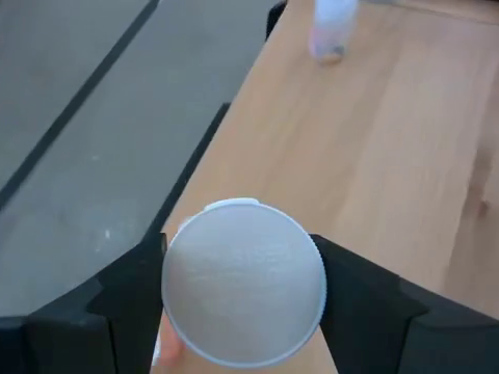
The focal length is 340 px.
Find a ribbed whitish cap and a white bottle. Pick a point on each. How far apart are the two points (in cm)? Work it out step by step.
Ribbed whitish cap: at (242, 282), depth ~ 8.6 cm
White bottle: at (321, 47), depth ~ 29.9 cm
Gap across the image ~ 17.8 cm
Depth gap = 29.9 - 8.6 = 21.3 cm
Straight-line distance = sqrt(gap across the image**2 + depth gap**2) = sqrt(17.8**2 + 21.3**2) = 27.8 cm
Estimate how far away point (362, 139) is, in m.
0.273
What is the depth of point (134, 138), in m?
1.501
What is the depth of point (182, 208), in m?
0.275
